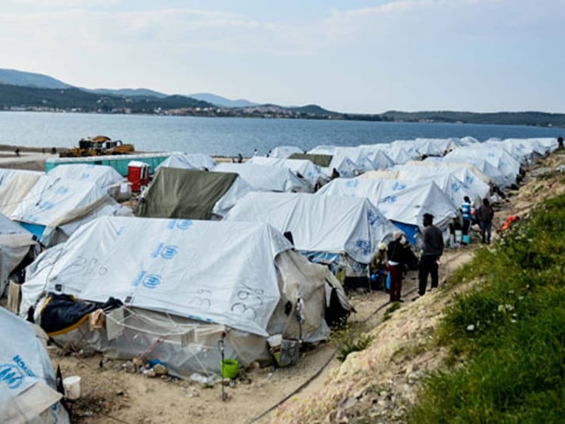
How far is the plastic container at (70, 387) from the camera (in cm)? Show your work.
Endpoints: (72, 375), (72, 400)
Actual span ≈ 35.8 cm
Span in the image = 400 - 375 = 25 px
Focal length ≈ 590 px
Depth = focal length × actual span / span in the image = 590 × 35.8 / 25 = 844.9 cm
